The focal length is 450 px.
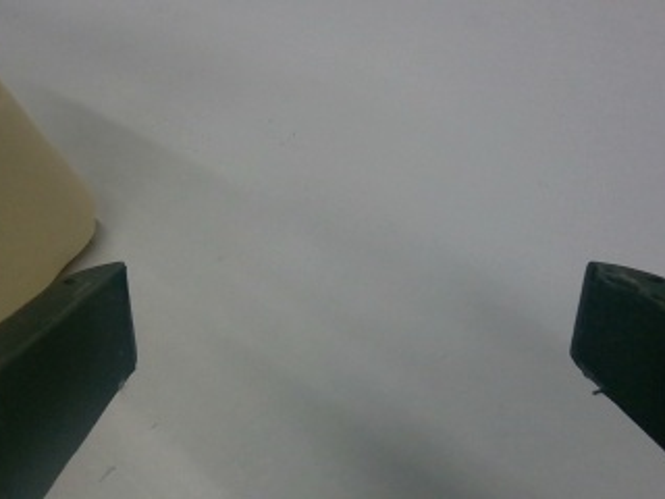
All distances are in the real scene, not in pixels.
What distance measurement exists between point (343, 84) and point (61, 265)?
0.157 m

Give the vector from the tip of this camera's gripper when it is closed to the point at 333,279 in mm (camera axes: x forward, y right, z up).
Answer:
(58, -3, -5)

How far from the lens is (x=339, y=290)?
168 millimetres

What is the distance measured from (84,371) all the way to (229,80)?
205 millimetres

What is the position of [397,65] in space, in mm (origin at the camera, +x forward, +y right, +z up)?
(235, 34, 95)

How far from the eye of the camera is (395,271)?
17.0cm

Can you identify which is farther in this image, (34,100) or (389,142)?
(34,100)

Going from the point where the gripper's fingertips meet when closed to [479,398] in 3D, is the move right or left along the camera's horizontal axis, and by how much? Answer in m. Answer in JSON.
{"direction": "right", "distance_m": 0.043}

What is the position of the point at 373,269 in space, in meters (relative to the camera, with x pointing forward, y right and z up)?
(0.172, 0.015, -0.007)

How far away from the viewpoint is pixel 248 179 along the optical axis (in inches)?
7.92

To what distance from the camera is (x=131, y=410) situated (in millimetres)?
150

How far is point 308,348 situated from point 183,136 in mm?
129

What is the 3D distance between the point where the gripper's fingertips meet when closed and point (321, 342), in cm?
5.3

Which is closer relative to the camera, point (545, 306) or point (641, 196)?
point (545, 306)

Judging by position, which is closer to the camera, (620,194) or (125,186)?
(620,194)

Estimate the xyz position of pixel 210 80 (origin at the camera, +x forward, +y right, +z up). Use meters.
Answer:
(0.244, -0.067, 0.093)

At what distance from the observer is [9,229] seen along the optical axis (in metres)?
0.151

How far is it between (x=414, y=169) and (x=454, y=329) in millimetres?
74

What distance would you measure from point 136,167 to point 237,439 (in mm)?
138

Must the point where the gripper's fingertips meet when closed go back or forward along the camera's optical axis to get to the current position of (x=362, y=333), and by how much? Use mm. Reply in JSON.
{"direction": "forward", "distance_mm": 46}

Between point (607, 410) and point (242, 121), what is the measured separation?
0.189 m

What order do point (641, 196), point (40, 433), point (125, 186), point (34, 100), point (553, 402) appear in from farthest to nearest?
point (34, 100) > point (125, 186) > point (641, 196) > point (553, 402) > point (40, 433)

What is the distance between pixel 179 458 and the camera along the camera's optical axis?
141mm

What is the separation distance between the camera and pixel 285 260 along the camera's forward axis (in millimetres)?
177

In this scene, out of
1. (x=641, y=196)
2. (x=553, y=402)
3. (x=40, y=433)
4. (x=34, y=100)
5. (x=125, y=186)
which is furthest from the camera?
(x=34, y=100)

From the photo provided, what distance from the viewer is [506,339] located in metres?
0.153

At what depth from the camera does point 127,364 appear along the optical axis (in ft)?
0.283
